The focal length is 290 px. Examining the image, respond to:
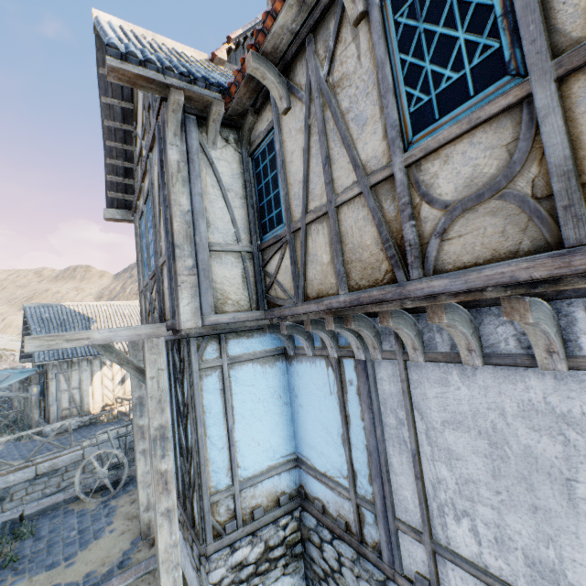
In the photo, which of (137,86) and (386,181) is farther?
(137,86)

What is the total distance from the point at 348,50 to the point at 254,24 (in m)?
6.34

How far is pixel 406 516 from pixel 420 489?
0.48 meters

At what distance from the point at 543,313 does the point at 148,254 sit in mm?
5640

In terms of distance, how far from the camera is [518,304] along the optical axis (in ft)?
5.84

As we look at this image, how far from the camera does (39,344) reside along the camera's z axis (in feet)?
11.1

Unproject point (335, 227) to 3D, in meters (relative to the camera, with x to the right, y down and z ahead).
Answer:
(0.41, -0.64, 2.85)

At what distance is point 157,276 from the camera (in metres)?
4.67

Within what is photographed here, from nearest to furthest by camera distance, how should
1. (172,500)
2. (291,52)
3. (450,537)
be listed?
(450,537)
(291,52)
(172,500)

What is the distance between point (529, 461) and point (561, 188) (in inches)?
76.1

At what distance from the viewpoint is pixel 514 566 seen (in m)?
2.27

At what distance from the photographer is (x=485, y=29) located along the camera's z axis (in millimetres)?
1740

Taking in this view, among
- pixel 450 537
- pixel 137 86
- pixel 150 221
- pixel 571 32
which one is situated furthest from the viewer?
pixel 150 221

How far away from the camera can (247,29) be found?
6.95 metres

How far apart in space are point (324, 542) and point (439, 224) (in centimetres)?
436

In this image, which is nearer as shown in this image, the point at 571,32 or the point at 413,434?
the point at 571,32

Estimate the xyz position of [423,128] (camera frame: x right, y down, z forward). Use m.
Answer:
(0.93, -1.17, 2.09)

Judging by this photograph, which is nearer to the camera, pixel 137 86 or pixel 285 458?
pixel 137 86

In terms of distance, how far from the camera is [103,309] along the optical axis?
58.4ft

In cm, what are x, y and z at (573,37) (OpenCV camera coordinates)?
(137, -124, 143)

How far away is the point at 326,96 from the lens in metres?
2.88

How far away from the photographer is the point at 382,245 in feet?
8.01

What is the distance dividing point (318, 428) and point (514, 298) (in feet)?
10.8
